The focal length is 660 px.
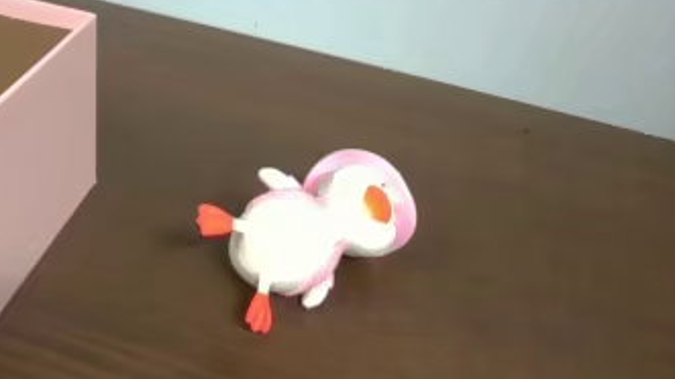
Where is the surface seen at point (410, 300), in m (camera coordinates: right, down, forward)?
(0.039, 0.061, 0.365)

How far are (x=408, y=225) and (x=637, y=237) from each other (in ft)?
0.645

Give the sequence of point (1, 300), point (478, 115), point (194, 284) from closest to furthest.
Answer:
point (1, 300) → point (194, 284) → point (478, 115)

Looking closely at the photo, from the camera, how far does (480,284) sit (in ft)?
1.284

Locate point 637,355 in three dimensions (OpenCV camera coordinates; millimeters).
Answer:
(159, 90, 372)

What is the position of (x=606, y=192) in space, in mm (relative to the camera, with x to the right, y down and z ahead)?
(196, 4, 519)

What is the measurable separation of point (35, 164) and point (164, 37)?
308mm

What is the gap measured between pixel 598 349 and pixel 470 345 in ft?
0.245

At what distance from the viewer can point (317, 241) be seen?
32.7cm

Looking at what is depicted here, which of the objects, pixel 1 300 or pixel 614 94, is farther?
pixel 614 94

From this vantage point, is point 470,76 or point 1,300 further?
point 470,76

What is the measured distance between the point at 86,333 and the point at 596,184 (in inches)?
15.45

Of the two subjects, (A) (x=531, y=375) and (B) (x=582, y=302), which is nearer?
(A) (x=531, y=375)

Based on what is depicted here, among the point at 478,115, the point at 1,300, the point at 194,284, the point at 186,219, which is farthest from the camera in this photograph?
the point at 478,115

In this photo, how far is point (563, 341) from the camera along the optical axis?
14.50 inches

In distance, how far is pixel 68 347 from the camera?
280 millimetres

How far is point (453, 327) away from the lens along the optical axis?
35.6cm

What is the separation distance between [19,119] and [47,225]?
7.7 cm

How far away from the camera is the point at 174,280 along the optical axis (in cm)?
33.3

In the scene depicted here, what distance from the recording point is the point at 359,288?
0.362 metres

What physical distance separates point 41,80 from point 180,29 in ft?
1.091

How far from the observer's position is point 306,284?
0.328 m

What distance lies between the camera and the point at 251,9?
60.5 centimetres
